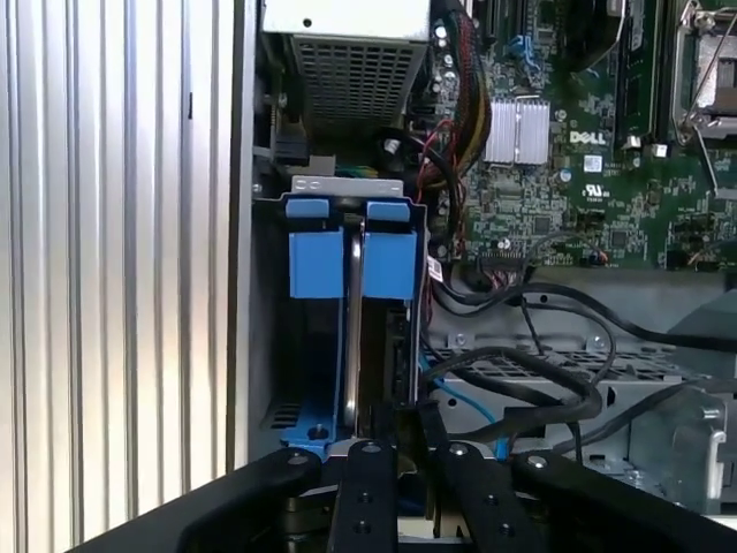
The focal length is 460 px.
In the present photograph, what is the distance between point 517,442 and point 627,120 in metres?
0.234

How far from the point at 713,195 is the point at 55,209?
18.78 inches

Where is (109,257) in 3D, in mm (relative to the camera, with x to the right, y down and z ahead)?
(-185, -18, 326)

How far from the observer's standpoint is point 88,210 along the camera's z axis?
0.323 metres

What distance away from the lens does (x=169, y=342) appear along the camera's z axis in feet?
1.090

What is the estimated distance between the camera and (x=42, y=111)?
318 mm

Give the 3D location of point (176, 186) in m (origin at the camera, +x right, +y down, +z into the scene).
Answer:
(-0.138, -0.070, 0.329)

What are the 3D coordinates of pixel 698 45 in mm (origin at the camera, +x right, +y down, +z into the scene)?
(237, -170, 323)

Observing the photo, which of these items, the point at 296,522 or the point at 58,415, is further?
the point at 58,415

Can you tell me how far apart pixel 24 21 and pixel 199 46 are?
0.118m

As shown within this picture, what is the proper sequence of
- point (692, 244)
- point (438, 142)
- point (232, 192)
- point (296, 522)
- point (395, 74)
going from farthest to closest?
point (692, 244) → point (438, 142) → point (395, 74) → point (232, 192) → point (296, 522)

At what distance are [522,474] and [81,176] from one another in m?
0.347

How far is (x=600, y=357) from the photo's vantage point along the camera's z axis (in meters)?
0.319

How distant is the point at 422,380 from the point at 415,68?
0.467 feet

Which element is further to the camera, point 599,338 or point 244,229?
point 599,338

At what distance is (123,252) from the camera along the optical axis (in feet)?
1.072

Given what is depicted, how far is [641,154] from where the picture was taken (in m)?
0.323

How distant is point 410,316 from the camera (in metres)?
0.190

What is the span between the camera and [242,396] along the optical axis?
0.170m

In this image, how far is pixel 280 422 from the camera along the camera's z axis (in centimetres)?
23.3

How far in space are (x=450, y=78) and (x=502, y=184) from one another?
8.2cm

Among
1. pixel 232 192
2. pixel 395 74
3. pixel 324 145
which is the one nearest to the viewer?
pixel 232 192

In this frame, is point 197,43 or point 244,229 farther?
point 197,43
